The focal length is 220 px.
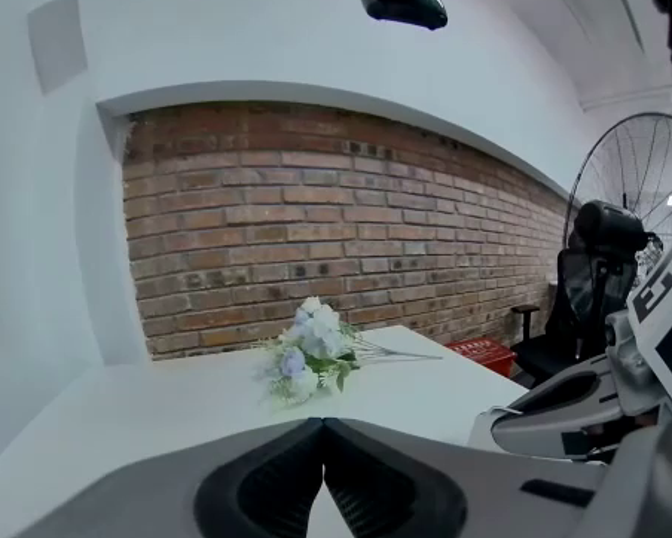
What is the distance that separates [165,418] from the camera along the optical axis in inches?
8.27

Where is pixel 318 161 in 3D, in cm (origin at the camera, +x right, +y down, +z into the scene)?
(-5.1, -34.9, 70.9)

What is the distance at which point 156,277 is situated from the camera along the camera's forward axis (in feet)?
1.768

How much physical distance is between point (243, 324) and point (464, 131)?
107.5 centimetres

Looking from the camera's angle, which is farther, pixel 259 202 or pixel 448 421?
pixel 259 202

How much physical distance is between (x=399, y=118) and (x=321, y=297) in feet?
2.248

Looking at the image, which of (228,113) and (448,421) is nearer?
(448,421)

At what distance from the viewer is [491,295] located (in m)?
1.081

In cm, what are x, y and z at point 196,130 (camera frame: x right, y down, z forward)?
(-39.7, -43.1, 56.5)

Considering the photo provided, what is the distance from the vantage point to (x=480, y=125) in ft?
2.619

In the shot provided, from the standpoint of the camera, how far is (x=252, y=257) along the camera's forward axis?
643 mm

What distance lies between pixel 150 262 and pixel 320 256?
1.686ft

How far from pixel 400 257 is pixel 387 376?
22.60 inches

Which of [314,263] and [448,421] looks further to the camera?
[314,263]

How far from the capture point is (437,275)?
91.7 centimetres

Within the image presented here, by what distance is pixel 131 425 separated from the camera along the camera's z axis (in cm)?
18.1

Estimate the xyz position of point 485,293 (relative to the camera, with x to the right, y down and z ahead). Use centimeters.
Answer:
(77.5, 10.3, 105.7)

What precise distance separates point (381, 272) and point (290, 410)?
0.627m

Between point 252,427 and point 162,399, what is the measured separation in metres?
0.171

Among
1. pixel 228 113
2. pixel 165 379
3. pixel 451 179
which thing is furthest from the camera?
pixel 451 179

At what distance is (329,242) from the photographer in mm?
732

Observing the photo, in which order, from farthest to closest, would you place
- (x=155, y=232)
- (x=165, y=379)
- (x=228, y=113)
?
(x=228, y=113) > (x=155, y=232) > (x=165, y=379)

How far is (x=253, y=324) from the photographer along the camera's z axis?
64.9cm
